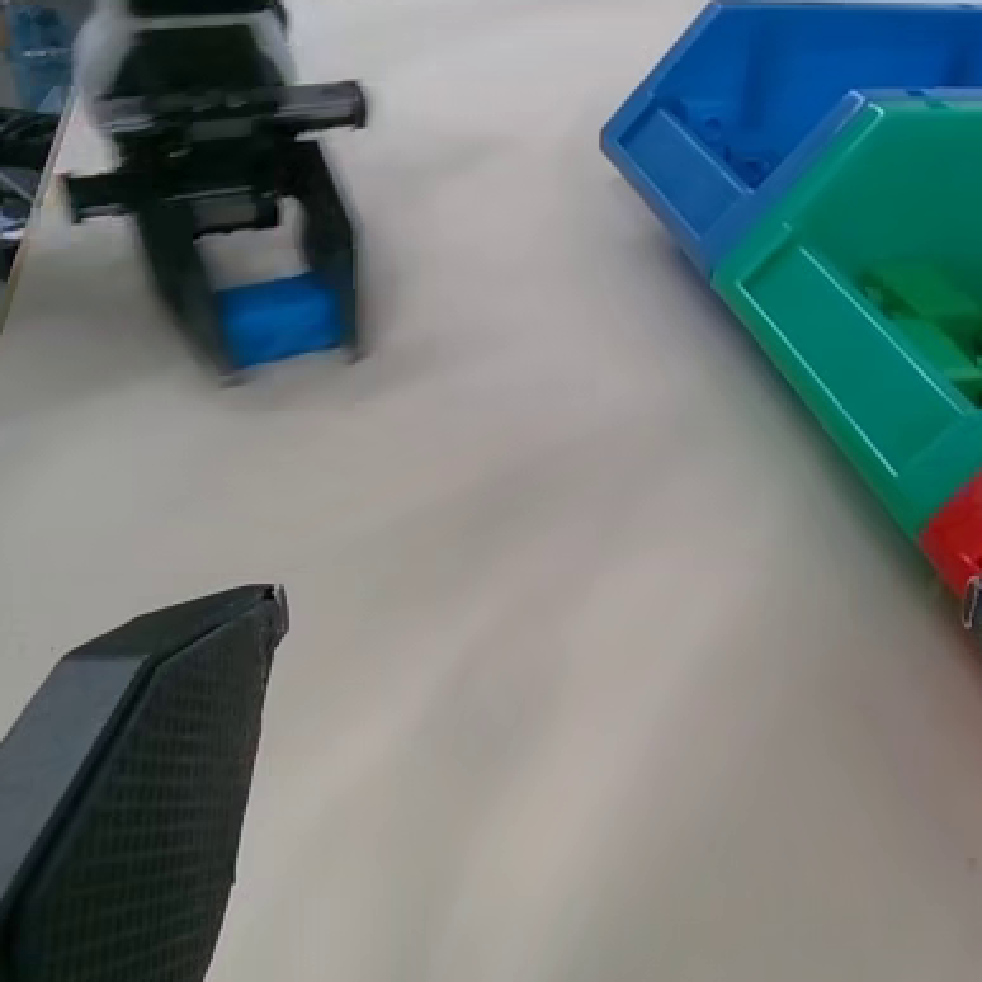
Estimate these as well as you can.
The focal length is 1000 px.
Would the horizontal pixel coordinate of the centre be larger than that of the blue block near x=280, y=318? Yes.
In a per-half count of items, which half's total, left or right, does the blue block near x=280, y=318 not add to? Right.
